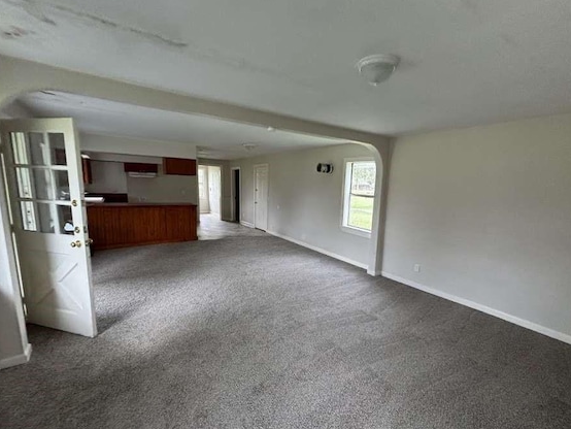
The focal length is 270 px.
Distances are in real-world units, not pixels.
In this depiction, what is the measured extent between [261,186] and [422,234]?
5263mm

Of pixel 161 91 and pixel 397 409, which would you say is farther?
pixel 161 91

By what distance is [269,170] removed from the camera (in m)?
7.81

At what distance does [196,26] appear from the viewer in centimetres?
149

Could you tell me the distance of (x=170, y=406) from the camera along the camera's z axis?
1822 millimetres

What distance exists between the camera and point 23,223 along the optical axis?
2579mm

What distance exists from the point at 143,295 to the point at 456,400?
11.7ft

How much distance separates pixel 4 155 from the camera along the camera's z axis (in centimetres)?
244

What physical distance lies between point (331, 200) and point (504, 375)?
13.2ft

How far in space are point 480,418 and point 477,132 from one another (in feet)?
9.92

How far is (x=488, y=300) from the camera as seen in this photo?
3.18 meters

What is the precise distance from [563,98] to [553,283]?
183 cm

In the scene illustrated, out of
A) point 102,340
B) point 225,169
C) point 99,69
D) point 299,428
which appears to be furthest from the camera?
point 225,169

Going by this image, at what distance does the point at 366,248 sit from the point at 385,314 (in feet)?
6.17

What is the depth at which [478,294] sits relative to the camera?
10.7 ft

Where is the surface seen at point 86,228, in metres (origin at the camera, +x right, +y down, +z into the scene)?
(-1.75, 0.13, 2.51)

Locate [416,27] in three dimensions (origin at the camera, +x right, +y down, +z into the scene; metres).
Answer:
(0.65, -0.91, 1.34)

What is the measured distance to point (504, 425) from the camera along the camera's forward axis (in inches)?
64.2

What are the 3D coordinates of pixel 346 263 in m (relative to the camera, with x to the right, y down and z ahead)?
(1.23, 0.98, 5.21)

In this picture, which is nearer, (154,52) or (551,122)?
(154,52)

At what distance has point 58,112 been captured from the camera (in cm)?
411

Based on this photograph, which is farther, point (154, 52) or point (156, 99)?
point (156, 99)

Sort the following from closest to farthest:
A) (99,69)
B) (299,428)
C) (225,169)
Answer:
(299,428)
(99,69)
(225,169)
